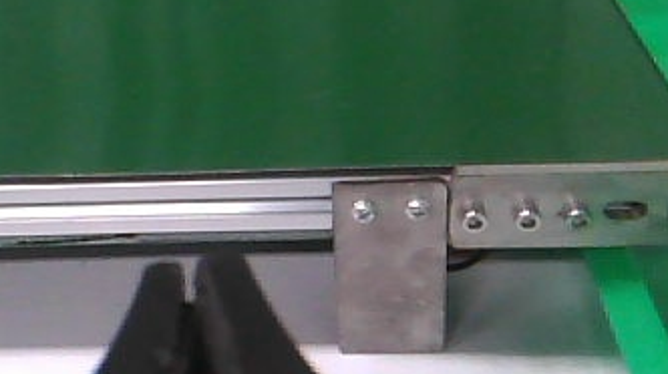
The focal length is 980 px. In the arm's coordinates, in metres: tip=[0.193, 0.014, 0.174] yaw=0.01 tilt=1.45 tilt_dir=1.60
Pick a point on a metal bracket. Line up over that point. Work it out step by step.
Metal bracket: pixel (389, 226)
Going straight down, the gripper lands: below the picture
Gap right in the picture ≈ 0.042 m
Gap up in the picture ≈ 0.147 m
Picture right, in the arm's axes = (cos(yaw), sin(yaw)) = (cos(0.01), sin(0.01)) = (1.000, 0.010)
Picture up, in the arm's axes = (-sin(yaw), cos(yaw)) = (-0.010, 1.000)
Move = gap right · picture right + gap up · picture up = 0.042 · (1.000, 0.010) + 0.147 · (-0.010, 1.000) = (0.041, 0.147) m
Goal = tip + move = (0.193, 0.014) + (0.041, 0.147) = (0.234, 0.161) m
Length of the move = √(0.041² + 0.147²) = 0.153 m
Lined up to begin with (within 0.02 m)? 0.153 ≥ 0.02, so no
